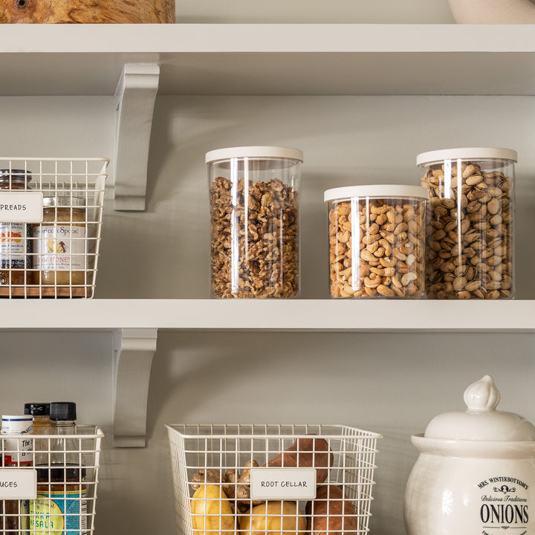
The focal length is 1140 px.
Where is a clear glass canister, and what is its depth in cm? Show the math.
Pixel: (255, 221)
Endpoints: (253, 146), (255, 296)
Apparent size = √((255 - 253)² + (296 - 146)²) = 150 px
Real size ≈ 17.3 cm
Depth = focal length × real size / apparent size = 1140 × 17.3 / 150 = 131.5 cm
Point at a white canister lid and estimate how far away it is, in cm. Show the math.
Pixel: (376, 192)
Endpoints: (323, 194), (427, 190)
Apparent size = √((427 - 323)² + (194 - 190)²) = 104 px
Real size ≈ 11.8 cm
Depth = focal length × real size / apparent size = 1140 × 11.8 / 104 = 129.3 cm
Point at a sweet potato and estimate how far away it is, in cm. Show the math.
Pixel: (307, 457)
Endpoints: (264, 465), (333, 458)
Apparent size = √((333 - 264)² + (465 - 458)²) = 69 px
Real size ≈ 7.9 cm
Depth = focal length × real size / apparent size = 1140 × 7.9 / 69 = 130.5 cm
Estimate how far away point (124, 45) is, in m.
1.294
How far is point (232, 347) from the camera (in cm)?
147.6
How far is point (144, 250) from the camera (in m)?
1.474
